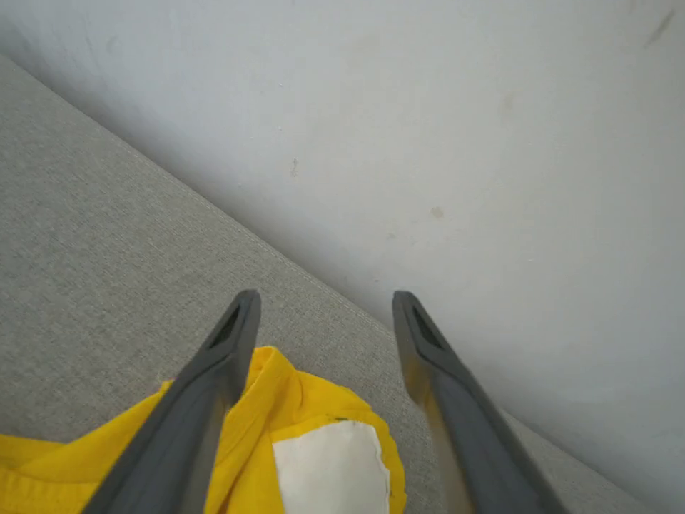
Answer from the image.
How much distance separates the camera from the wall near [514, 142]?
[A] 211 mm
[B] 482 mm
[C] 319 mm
[A]
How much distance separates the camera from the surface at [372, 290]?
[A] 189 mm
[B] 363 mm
[B]
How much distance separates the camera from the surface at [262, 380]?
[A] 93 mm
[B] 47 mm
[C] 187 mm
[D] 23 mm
[C]
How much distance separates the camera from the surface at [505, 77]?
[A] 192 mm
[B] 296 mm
[A]
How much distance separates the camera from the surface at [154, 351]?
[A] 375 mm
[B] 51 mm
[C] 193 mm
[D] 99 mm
[C]
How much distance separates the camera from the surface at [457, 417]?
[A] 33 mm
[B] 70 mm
[B]
